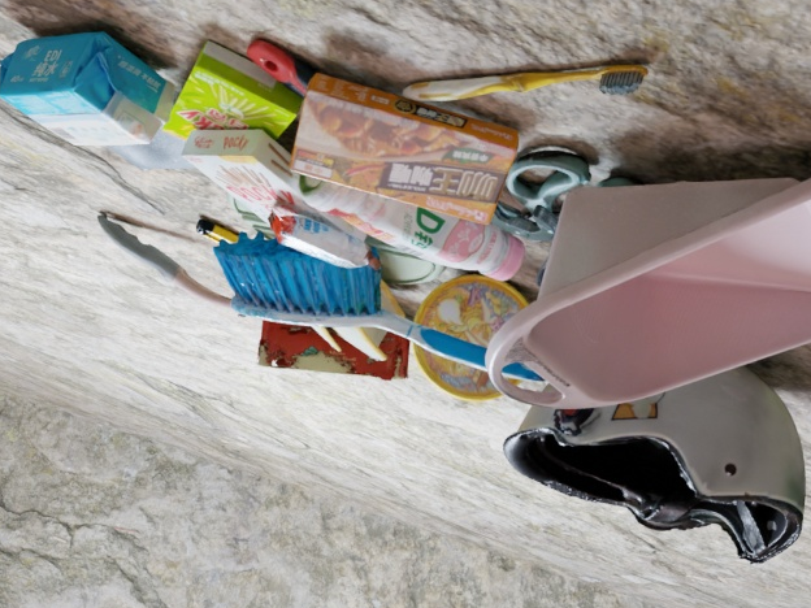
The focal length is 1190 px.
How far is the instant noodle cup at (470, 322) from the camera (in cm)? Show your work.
Opposite edges: (470, 273), (470, 401)
Real size ~ 12.4 cm
Size in pixels = 401 - 273 = 128 px
Depth = focal length * real size / size in pixels = 1190 * 12.4 / 128 = 115.3 cm
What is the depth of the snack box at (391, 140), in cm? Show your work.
Opposite edges: (299, 119), (506, 178)
Real size ~ 15.5 cm
Size in pixels = sqrt((506 - 299)**2 + (178 - 119)**2) = 215 px
Depth = focal length * real size / size in pixels = 1190 * 15.5 / 215 = 85.8 cm
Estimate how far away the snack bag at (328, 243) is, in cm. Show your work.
Opposite edges: (269, 221), (374, 260)
Real size ~ 9.2 cm
Size in pixels = sqrt((374 - 269)**2 + (260 - 221)**2) = 112 px
Depth = focal length * real size / size in pixels = 1190 * 9.2 / 112 = 97.8 cm
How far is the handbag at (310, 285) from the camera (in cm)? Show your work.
Opposite edges: (221, 265), (384, 296)
Real size ~ 16.9 cm
Size in pixels = sqrt((384 - 221)**2 + (296 - 265)**2) = 166 px
Depth = focal length * real size / size in pixels = 1190 * 16.9 / 166 = 121.2 cm
